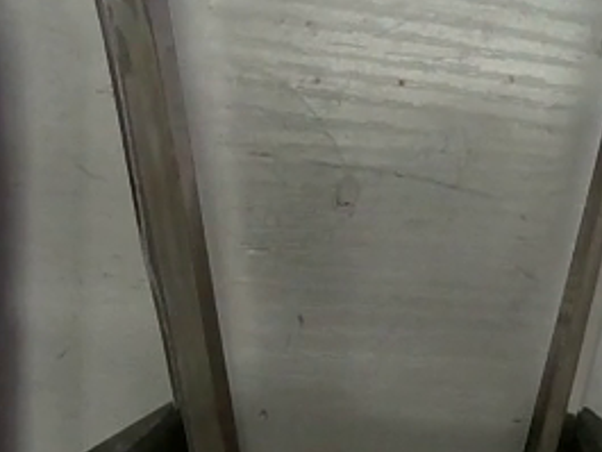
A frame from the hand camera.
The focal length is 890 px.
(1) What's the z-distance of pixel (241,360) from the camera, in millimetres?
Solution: 151 millimetres
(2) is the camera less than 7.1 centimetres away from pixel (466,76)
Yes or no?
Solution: no
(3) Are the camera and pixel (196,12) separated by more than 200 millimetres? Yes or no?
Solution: no
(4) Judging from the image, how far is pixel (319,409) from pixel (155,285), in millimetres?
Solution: 34 millimetres
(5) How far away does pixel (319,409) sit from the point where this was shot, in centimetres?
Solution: 15.0 centimetres
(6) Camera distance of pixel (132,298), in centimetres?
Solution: 15.3 centimetres
